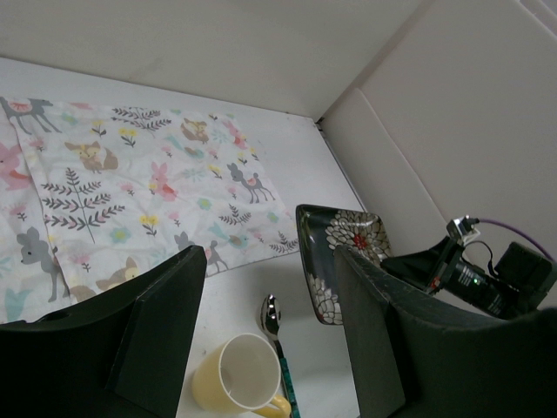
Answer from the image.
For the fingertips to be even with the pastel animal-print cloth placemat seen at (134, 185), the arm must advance 286 millimetres.
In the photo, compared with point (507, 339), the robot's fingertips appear higher.
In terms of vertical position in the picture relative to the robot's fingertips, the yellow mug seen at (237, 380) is further down.
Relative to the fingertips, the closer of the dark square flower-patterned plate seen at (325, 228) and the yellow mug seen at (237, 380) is the yellow mug.
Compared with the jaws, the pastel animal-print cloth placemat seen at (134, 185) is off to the left.
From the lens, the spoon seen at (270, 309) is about 529 millimetres away.
